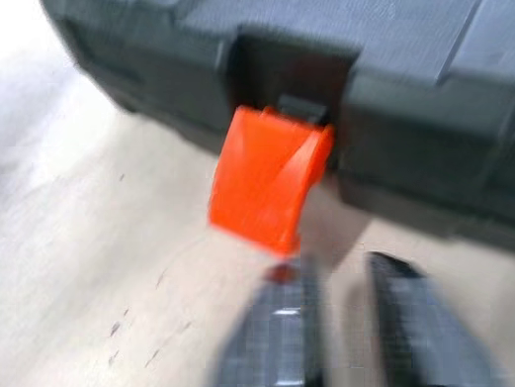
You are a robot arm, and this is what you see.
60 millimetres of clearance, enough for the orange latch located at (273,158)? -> Yes
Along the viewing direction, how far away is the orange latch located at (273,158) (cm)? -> Somewhere near 9.9 centimetres.
